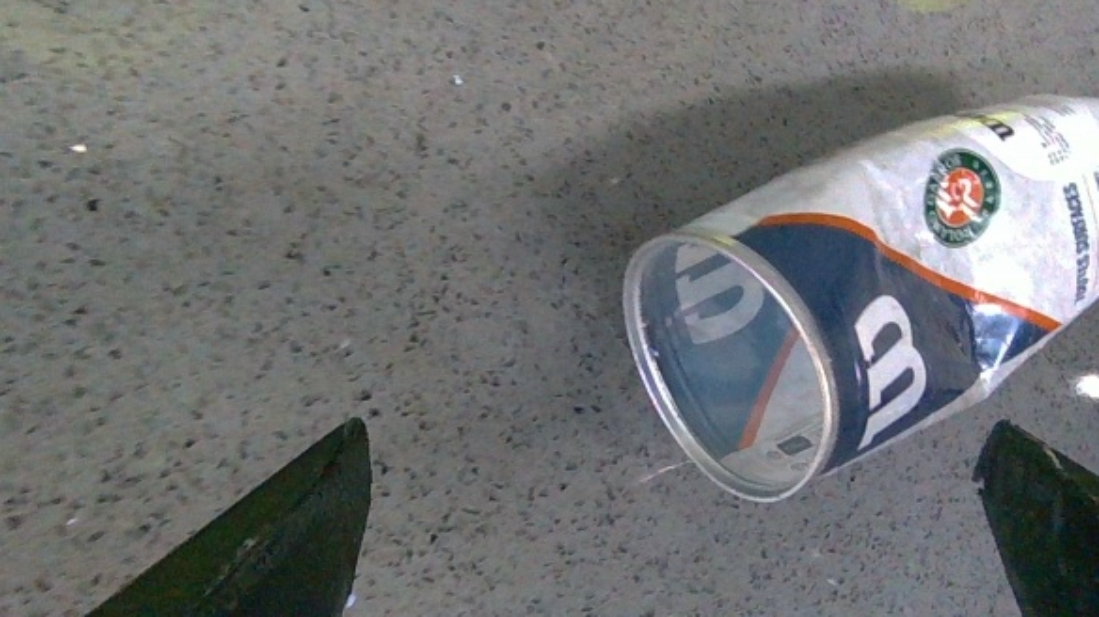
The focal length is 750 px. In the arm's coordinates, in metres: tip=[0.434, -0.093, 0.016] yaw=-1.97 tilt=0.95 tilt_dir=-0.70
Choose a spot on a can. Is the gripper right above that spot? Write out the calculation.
Can: pixel (859, 300)
Going straight down, the gripper lands at: (467, 514)
Offset right in the picture ≈ 0.076 m
Offset up in the picture ≈ 0.048 m
Picture right, in the arm's axes = (cos(yaw), sin(yaw)) = (cos(-1.97), sin(-1.97)) = (-0.389, -0.921)
Picture up, in the arm's axes = (-sin(yaw), cos(yaw)) = (0.921, -0.389)
Move = offset right * picture right + offset up * picture up = 0.076 * (-0.389, -0.921) + 0.048 * (0.921, -0.389) = (0.015, -0.089) m
Target = tip + move = (0.434, -0.093) + (0.015, -0.089) = (0.449, -0.182) m
Distance to move = sqrt(0.015^2 + (-0.089)^2) = 0.090 m
Lined up (within 0.02 m)? 0.090 >= 0.02, so no
